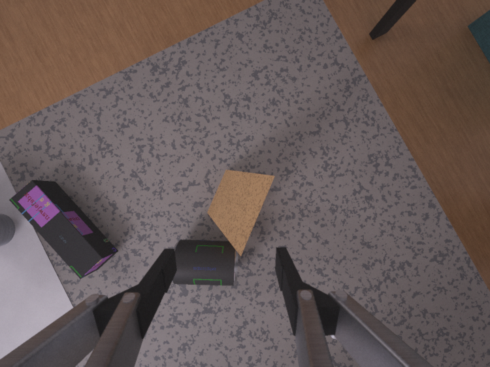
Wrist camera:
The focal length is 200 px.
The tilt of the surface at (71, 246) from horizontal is 0 degrees.
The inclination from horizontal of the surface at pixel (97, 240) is 90 degrees.
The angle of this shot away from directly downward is 3 degrees.
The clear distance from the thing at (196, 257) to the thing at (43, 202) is 12.4 cm.
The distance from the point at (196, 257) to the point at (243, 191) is 14.2 cm.
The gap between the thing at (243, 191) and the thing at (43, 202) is 18.7 cm.
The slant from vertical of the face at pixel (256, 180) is 22 degrees.
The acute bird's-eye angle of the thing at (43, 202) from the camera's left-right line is 47 degrees.
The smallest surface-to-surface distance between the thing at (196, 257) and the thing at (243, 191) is 2.2 cm.
